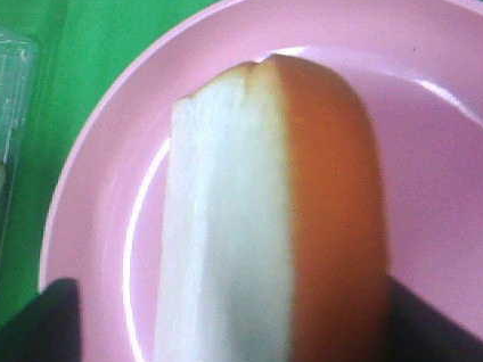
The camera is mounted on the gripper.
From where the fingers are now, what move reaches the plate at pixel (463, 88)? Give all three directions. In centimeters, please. right by 8.1, up by 3.1, forward by 7.1
